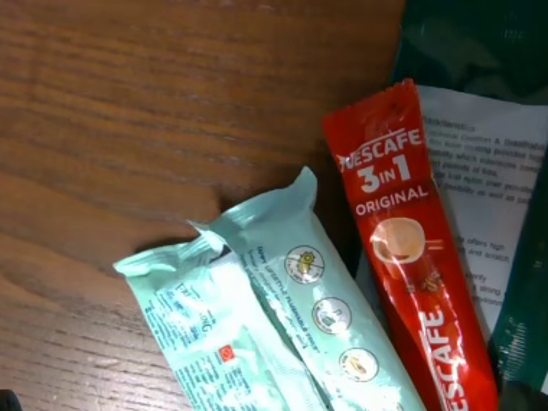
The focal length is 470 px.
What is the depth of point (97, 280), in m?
0.20
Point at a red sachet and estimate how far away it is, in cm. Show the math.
Pixel: (375, 136)
Endpoints: (389, 318), (469, 296)
Size in the image = √((469 - 389)² + (318 - 296)²) = 83 px
Physical size ≈ 2.7 cm
Distance from the camera = focal length · physical size / size in the image = 470 · 2.7 / 83 = 15.3 cm
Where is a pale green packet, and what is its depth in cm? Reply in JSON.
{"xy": [241, 372], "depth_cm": 16.6}
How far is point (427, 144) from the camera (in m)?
0.16
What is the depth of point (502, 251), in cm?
15.8
